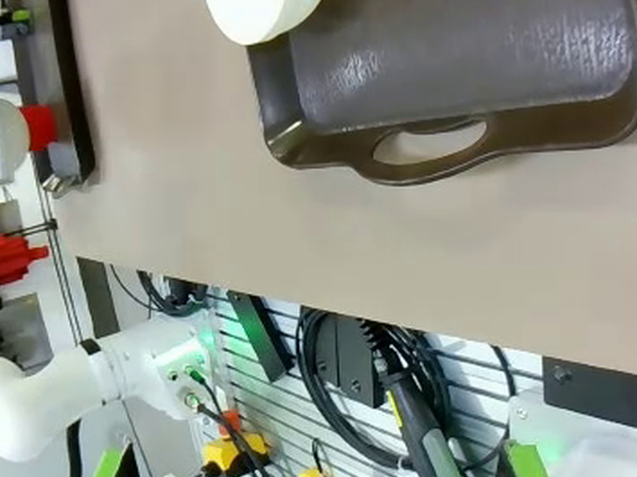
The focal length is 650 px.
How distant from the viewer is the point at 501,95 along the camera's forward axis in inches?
12.62

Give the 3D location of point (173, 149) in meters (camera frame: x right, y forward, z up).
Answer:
(-0.149, 0.654, 0.092)

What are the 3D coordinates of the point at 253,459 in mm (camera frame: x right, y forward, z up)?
(-100, 962, -341)

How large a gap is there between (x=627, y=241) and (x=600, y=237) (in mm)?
16

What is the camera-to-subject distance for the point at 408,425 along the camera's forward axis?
613 mm

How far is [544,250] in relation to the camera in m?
0.324

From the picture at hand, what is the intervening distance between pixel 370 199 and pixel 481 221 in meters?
0.094

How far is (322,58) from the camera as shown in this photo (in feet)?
1.393

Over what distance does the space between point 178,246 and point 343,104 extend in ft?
1.142

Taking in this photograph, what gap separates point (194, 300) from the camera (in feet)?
3.381

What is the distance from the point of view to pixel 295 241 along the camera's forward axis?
1.686ft

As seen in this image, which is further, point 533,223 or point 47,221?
point 47,221

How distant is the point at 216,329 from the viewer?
1030 mm

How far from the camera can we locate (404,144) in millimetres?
384

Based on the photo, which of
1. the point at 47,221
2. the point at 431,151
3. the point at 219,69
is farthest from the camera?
the point at 47,221

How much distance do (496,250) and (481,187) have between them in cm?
3.6

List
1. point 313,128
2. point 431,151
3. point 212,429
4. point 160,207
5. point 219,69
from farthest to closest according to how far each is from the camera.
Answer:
point 212,429, point 160,207, point 219,69, point 313,128, point 431,151

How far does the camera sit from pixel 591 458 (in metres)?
0.464

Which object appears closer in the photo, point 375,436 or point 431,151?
point 431,151

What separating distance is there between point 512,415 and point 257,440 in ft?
1.784

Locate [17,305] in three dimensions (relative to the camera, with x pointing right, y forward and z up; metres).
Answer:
(-1.923, 3.841, -0.410)

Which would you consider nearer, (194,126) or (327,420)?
(194,126)

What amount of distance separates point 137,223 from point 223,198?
0.253 meters
